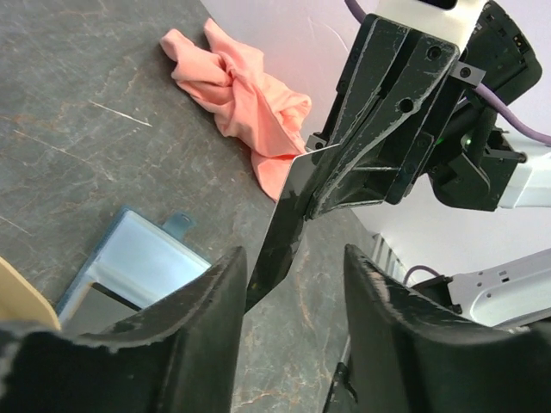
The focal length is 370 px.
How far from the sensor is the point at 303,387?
40.3cm

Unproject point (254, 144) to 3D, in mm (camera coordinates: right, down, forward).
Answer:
(-29, -86, 523)

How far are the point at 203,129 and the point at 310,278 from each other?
0.820 feet

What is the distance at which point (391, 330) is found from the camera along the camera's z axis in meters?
0.070

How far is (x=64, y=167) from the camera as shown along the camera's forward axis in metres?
0.327

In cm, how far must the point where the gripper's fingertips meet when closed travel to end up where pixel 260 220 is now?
35.1

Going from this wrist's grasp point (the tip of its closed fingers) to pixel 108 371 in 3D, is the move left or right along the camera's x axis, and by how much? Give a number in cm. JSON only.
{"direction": "left", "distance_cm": 2.8}

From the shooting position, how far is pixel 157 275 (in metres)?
0.323

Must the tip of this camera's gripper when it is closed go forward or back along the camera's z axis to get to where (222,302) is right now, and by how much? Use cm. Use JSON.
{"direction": "back", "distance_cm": 5.2}

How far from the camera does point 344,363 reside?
1.569 feet

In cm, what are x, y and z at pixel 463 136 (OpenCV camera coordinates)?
(15.0, -5.6, 28.7)

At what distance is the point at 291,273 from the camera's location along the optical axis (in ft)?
1.614

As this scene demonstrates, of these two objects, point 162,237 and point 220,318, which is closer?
point 220,318

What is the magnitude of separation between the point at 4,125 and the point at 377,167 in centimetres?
29.3

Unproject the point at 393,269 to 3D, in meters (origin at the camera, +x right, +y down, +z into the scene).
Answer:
(0.240, 0.129, 0.747)

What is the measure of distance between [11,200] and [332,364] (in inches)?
14.84

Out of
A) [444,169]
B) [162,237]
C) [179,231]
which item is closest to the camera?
[444,169]

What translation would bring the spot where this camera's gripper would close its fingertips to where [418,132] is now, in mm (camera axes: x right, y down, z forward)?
(79, -63, 70)

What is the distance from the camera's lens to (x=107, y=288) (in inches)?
11.29

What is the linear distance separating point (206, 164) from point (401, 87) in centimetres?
31.5

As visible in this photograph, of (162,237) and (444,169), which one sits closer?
(444,169)

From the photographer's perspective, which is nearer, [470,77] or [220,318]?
[220,318]

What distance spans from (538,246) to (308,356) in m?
0.541

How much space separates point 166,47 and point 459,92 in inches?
16.29

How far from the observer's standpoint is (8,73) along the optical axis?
33.3 centimetres

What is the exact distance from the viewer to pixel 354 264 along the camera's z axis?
0.120 metres

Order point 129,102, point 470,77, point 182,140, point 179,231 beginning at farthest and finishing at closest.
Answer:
point 182,140 → point 129,102 → point 179,231 → point 470,77
